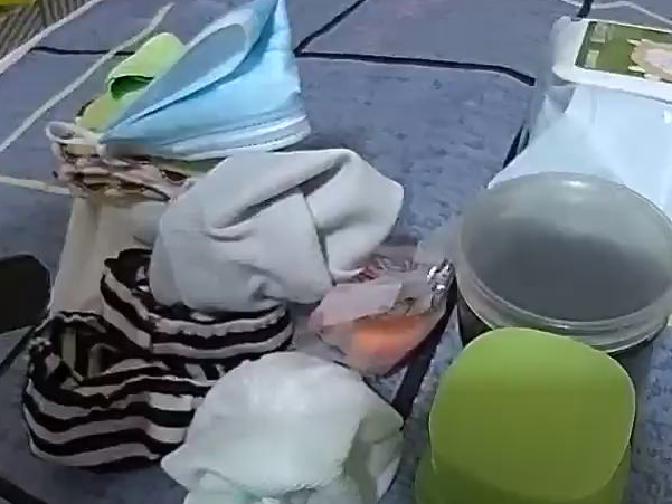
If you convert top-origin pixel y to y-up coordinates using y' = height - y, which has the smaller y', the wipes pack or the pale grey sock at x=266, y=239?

the pale grey sock

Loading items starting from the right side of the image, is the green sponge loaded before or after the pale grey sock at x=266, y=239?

before

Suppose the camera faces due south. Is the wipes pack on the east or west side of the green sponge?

west

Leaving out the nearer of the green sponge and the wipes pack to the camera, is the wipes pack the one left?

yes

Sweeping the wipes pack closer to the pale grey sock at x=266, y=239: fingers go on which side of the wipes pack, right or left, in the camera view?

right

